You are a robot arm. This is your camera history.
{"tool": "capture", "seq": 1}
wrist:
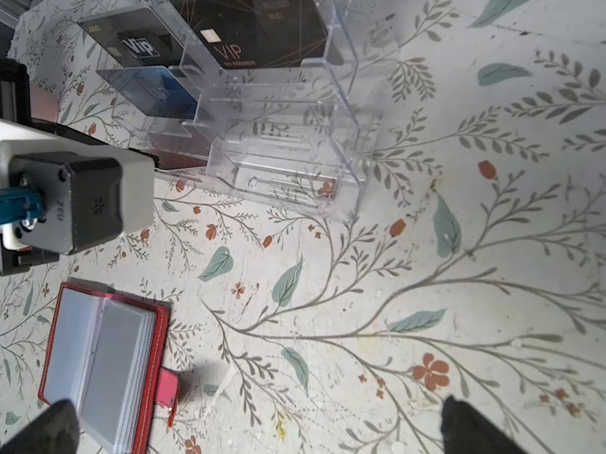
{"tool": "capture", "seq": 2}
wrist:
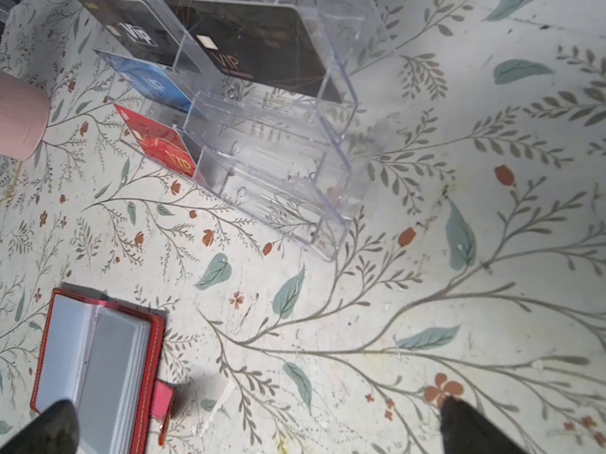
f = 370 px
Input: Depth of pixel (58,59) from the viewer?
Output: Roughly 43.0 cm.
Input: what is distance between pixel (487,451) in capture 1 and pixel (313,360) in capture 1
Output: I get 13.8 cm.
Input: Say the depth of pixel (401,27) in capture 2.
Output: 21.8 cm from the camera.
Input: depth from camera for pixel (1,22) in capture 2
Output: Looks like 58.7 cm.
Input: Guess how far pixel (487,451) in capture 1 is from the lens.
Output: It's 8.8 cm away.
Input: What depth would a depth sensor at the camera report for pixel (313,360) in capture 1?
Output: 21.8 cm from the camera.
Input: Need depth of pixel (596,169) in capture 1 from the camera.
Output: 17.4 cm or so.
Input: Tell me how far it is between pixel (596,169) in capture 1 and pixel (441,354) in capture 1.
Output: 10.2 cm
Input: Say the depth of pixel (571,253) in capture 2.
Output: It's 16.5 cm away.
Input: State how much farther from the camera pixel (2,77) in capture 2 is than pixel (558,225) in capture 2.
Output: Approximately 21.1 cm.
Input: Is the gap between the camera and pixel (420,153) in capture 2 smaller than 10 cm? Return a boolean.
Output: False
